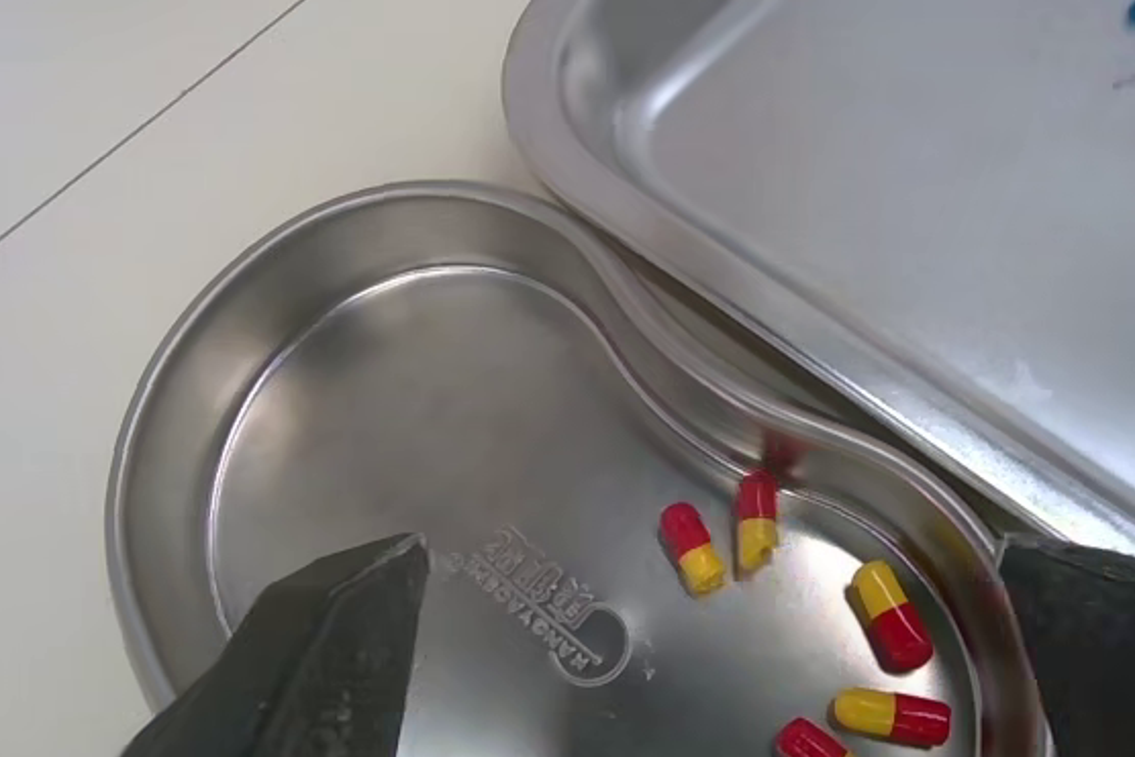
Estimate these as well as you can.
**Question:** In the real world, how long is the red-yellow capsules? Report lengths in m.
**Answer:** 0.020 m.

**Question:** Along the viewing direction, how far away is the red-yellow capsules? Report lengths in m.
**Answer:** 0.140 m.

